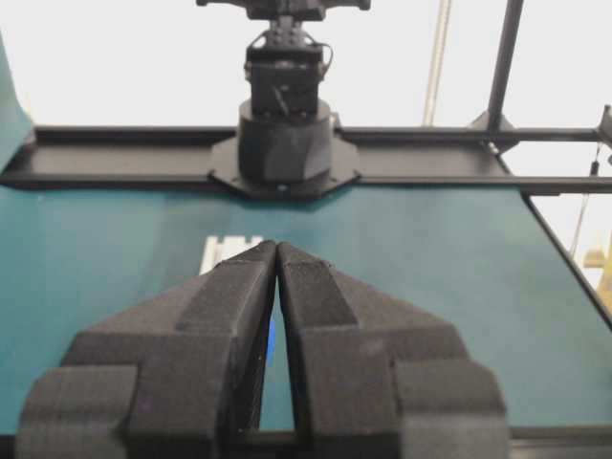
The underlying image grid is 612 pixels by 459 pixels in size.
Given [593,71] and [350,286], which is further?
[593,71]

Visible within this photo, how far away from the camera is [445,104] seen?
130.0cm

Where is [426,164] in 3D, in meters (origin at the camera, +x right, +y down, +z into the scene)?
(0.198, -0.091, 0.913)

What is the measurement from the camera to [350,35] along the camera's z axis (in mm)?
1216

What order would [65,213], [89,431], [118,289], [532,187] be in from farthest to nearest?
[532,187], [65,213], [118,289], [89,431]

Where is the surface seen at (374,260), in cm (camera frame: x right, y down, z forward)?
(9.1, 4.0, 69.6)

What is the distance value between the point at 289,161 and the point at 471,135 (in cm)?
36.2

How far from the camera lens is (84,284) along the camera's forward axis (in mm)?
643

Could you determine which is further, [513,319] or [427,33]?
[427,33]

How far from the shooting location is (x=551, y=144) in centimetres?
104.9

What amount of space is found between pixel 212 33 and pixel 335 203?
0.552m

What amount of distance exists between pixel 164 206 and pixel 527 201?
48.7 cm

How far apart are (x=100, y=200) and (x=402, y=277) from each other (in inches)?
16.06

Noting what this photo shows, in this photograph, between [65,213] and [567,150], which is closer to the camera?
[65,213]

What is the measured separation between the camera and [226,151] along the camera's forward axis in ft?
2.914

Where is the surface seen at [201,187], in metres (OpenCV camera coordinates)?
(-0.126, -0.051, 0.820)

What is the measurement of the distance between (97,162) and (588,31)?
1.104 m

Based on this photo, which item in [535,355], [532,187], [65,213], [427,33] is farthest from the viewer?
[427,33]

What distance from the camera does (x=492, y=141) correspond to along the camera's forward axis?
3.215 ft

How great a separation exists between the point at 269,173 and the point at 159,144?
0.822 ft

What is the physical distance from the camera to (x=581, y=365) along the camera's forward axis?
0.559m

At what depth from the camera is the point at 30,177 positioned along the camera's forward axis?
32.54 inches

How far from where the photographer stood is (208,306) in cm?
10.9
